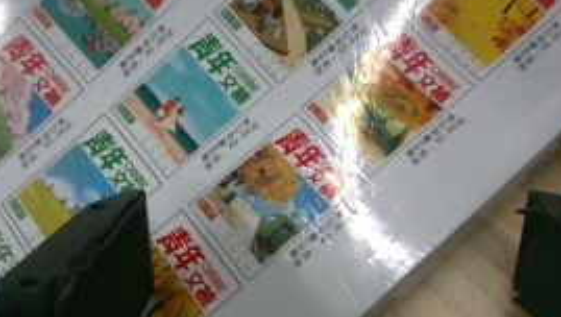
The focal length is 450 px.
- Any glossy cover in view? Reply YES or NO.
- YES.
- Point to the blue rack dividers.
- No blue rack dividers in view, so I can't say.
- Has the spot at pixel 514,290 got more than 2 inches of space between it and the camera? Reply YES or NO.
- YES.
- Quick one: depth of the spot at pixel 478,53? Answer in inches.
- Approximately 4.5 inches.
